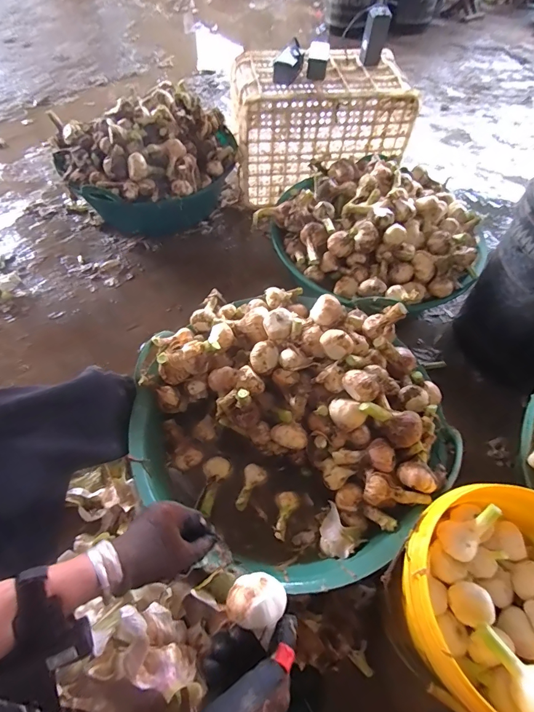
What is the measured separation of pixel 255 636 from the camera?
35.9 centimetres

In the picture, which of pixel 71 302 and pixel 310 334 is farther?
pixel 71 302

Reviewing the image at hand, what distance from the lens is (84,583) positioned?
0.350m

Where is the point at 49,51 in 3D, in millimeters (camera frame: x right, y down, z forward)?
(-1177, -1646, 2047)

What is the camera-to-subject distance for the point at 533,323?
2.488ft

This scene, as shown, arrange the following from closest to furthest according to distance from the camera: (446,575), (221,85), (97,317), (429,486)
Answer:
(446,575)
(429,486)
(97,317)
(221,85)

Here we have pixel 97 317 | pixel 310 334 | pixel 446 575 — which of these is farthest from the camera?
pixel 97 317

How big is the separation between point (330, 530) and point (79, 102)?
215.2cm

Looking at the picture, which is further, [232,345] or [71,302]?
[71,302]

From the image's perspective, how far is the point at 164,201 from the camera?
3.388ft

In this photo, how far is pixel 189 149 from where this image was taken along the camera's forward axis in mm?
1045

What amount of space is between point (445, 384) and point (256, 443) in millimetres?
526

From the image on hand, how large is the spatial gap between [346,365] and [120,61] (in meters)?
2.532

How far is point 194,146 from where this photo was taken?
1.061m

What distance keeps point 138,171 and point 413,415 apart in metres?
0.908

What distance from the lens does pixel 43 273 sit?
1.095 m

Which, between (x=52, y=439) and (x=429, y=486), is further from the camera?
(x=429, y=486)

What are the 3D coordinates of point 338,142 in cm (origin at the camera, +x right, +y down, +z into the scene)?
(21.2, -63.0, 111.8)

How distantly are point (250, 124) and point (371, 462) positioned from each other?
94.8 centimetres

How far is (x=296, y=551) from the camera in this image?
60.2 centimetres

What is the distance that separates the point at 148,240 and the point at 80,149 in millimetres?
292

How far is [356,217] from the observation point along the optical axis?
88.6 cm

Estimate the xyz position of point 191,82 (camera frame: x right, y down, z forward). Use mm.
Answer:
(-383, -1392, 1922)
